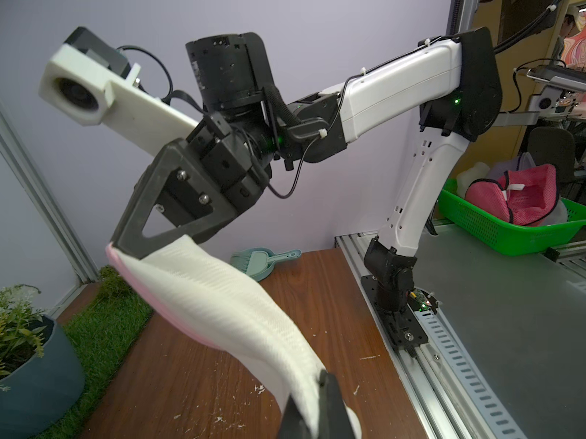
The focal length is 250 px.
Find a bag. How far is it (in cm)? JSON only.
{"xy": [514, 198], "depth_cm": 65.3}
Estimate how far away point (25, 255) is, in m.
0.52
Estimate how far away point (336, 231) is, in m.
0.76
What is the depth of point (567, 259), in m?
0.61
